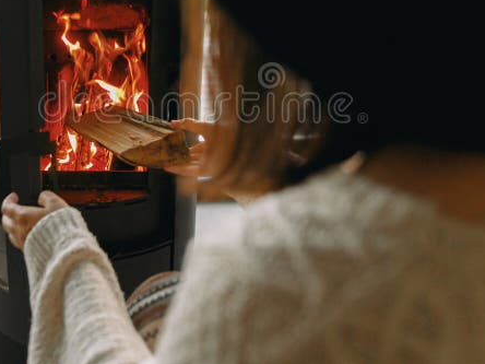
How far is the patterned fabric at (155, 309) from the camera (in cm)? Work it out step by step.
Edge pixels: (177, 271), (148, 347)
Actual size ~ 12.0 cm
Size in the image = sqrt((177 - 148)**2 + (347 - 271)**2) = 81 px
Focal length ~ 710 px
Depth = focal length * actual size / size in the image = 710 * 12.0 / 81 = 105.2 cm
